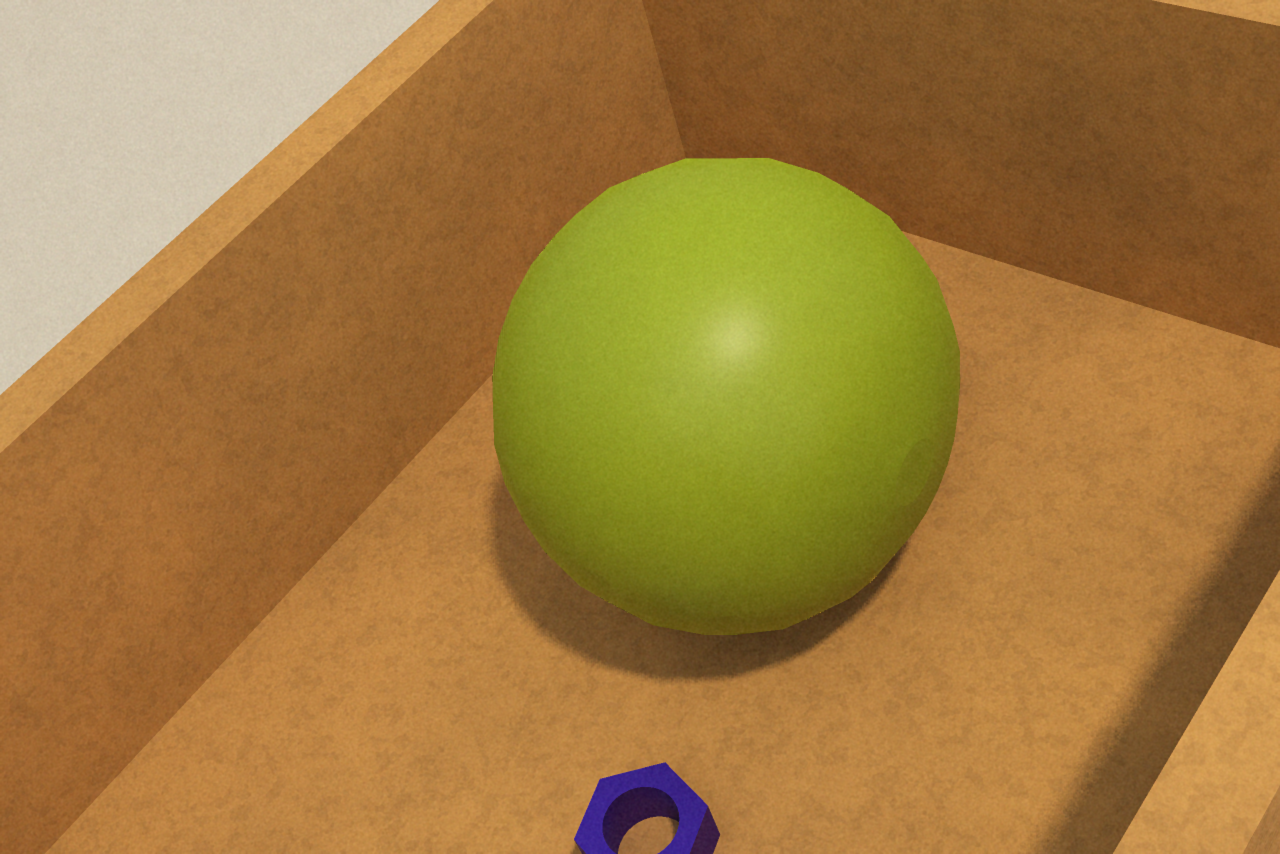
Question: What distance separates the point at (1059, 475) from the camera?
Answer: 0.298 meters

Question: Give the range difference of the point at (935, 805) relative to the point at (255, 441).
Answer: -0.041 meters

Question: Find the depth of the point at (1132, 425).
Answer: 0.301 meters

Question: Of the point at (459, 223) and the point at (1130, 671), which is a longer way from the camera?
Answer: the point at (459, 223)

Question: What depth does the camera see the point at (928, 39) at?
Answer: 0.303 meters

